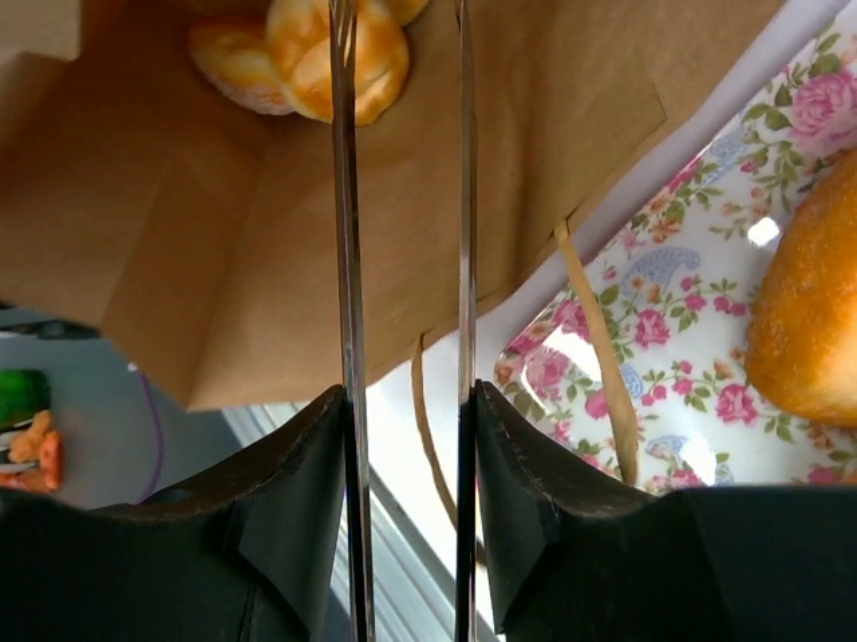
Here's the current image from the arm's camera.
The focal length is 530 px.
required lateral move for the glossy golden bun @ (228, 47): Left
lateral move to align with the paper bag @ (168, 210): 11.8 centimeters left
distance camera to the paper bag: 24.8 centimeters
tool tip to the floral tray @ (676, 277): 17.4 centimeters
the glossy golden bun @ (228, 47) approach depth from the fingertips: 23.2 centimeters
